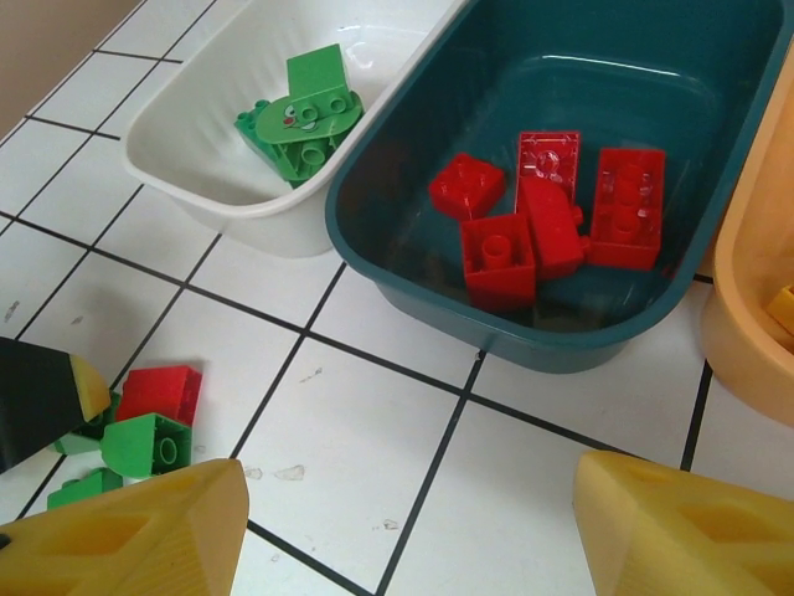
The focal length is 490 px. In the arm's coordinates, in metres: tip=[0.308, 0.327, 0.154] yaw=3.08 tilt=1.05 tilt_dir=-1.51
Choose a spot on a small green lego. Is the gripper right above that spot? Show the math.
Small green lego: at (147, 446)
Where the gripper would land: (479, 556)
Gap right in the image ≈ -0.151 m
Gap up in the image ≈ 0.050 m
Image right, in the arm's axes = (cos(yaw), sin(yaw)) = (cos(3.08), sin(3.08)) = (-0.998, 0.062)
Image up, in the arm's axes = (-sin(yaw), cos(yaw)) = (-0.062, -0.998)
Move = gap right * image right + gap up * image up = -0.151 * (-0.998, 0.062) + 0.050 * (-0.062, -0.998) = (0.148, -0.059) m
New position = tip + move = (0.308, 0.327) + (0.148, -0.059) = (0.456, 0.268) m
Distance to move = sqrt(0.148^2 + (-0.059)^2) = 0.159 m
Lined up (within 0.02 m)? 0.159 >= 0.02, so no
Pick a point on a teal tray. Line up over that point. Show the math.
Teal tray: at (671, 75)
Where the gripper would land: (479, 556)
Gap right in the image ≈ 0.149 m
Gap up in the image ≈ 0.260 m
Image right, in the arm's axes = (cos(yaw), sin(yaw)) = (cos(3.08), sin(3.08)) = (-0.998, 0.062)
Image up, in the arm's axes = (-sin(yaw), cos(yaw)) = (-0.062, -0.998)
Move = gap right * image right + gap up * image up = 0.149 * (-0.998, 0.062) + 0.260 * (-0.062, -0.998) = (-0.165, -0.250) m
New position = tip + move = (0.308, 0.327) + (-0.165, -0.250) = (0.143, 0.077) m
Distance to move = sqrt((-0.165)^2 + (-0.250)^2) = 0.300 m
Lined up before the move (within 0.02 m)? 0.300 >= 0.02, so no
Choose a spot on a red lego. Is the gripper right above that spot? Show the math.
Red lego: at (467, 189)
Where the gripper would land: (479, 556)
Gap right in the image ≈ 0.016 m, after correcting for the viewing angle (in raw pixels, the point is left of the landing spot)
Gap up in the image ≈ 0.183 m
Image right, in the arm's axes = (cos(yaw), sin(yaw)) = (cos(3.08), sin(3.08)) = (-0.998, 0.062)
Image up, in the arm's axes = (-sin(yaw), cos(yaw)) = (-0.062, -0.998)
Move = gap right * image right + gap up * image up = 0.016 * (-0.998, 0.062) + 0.183 * (-0.062, -0.998) = (-0.027, -0.182) m
New position = tip + move = (0.308, 0.327) + (-0.027, -0.182) = (0.281, 0.145) m
Distance to move = sqrt((-0.027)^2 + (-0.182)^2) = 0.184 m
Lined up (within 0.02 m)? 0.184 >= 0.02, so no
